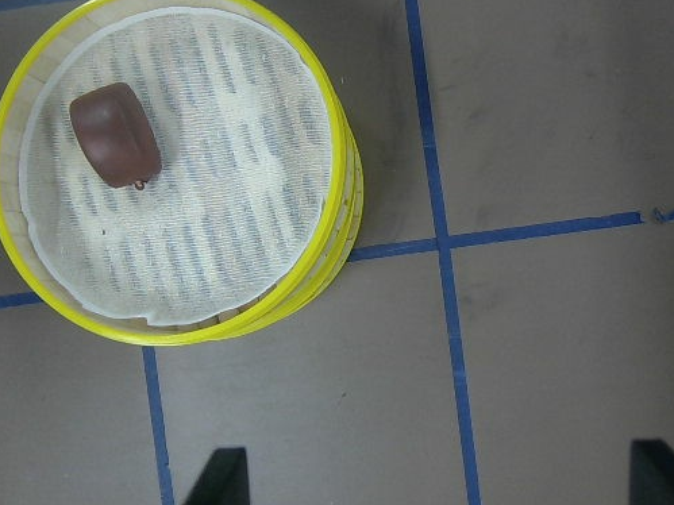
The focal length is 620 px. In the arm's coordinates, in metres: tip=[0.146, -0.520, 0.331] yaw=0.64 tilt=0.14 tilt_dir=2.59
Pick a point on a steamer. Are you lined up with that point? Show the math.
Steamer: at (210, 211)
Where the gripper would land: (428, 315)
Error right in the image ≈ -0.140 m
Error up in the image ≈ 0.080 m
Image right, in the arm's axes = (cos(yaw), sin(yaw)) = (cos(0.64), sin(0.64)) = (0.802, 0.597)
Image up, in the arm's axes = (-sin(yaw), cos(yaw)) = (-0.597, 0.802)
Move = error right × image right + error up × image up = -0.140 × (0.802, 0.597) + 0.080 × (-0.597, 0.802) = (-0.160, -0.019) m
Target = tip + move = (0.146, -0.520) + (-0.160, -0.019) = (-0.014, -0.539) m
Length of the move = √((-0.160)² + (-0.019)²) = 0.161 m
Lined up (within 0.02 m)? 0.161 ≥ 0.02, so no
